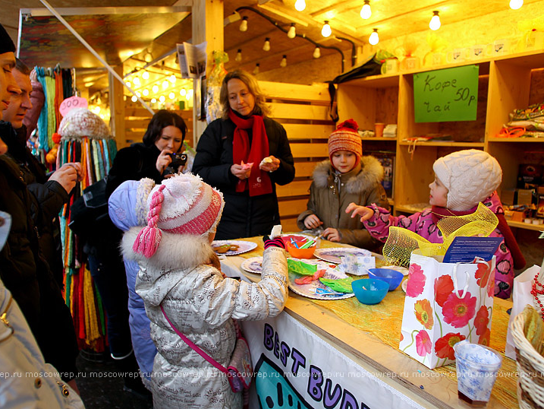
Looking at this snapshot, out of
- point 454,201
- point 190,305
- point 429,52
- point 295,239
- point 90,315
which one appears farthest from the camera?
point 429,52

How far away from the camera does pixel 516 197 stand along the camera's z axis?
267 cm

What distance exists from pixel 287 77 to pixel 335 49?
1367 mm

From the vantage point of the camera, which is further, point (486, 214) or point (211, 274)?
point (211, 274)

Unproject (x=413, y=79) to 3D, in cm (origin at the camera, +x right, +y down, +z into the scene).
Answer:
(119, -105, 304)

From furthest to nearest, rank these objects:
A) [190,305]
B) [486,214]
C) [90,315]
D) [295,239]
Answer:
[90,315], [295,239], [190,305], [486,214]

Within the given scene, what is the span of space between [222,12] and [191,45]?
0.41 metres

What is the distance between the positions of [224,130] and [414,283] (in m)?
1.94

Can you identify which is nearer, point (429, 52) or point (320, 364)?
point (320, 364)

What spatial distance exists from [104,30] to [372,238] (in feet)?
11.3

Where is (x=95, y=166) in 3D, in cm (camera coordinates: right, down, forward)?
(-129, -28, 258)

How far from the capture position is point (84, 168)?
2.55 m

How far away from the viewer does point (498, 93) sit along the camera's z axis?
2.58 metres

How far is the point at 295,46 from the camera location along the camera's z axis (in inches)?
173

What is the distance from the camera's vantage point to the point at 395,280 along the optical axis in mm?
1424

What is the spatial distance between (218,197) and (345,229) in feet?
3.81

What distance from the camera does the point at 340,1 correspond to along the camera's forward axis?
9.47ft

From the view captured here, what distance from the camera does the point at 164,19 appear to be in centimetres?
351

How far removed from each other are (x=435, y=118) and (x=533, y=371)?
8.51 ft

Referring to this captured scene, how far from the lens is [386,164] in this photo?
3468mm

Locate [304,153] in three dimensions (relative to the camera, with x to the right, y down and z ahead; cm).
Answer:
(33, -52, 363)

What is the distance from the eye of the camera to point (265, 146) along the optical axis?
263 cm

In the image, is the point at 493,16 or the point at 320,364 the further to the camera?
the point at 493,16
